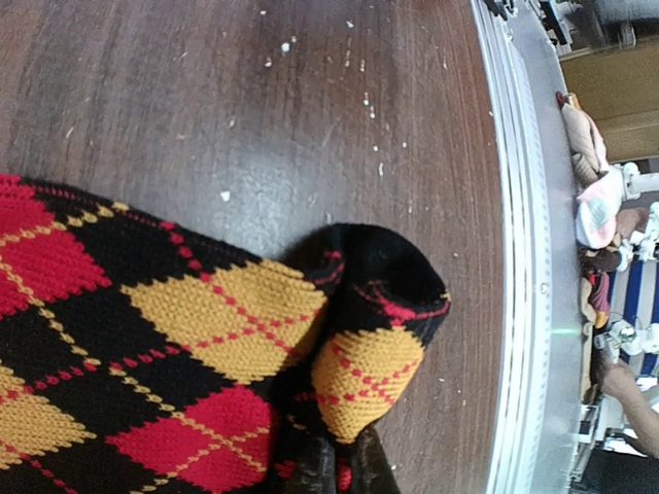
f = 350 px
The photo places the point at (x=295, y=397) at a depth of 3.4 inches.
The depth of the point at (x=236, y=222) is 3.7 inches.
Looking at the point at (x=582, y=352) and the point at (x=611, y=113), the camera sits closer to the point at (x=582, y=352).
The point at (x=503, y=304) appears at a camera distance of 8.6 inches.
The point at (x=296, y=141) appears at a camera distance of 4.3 inches.
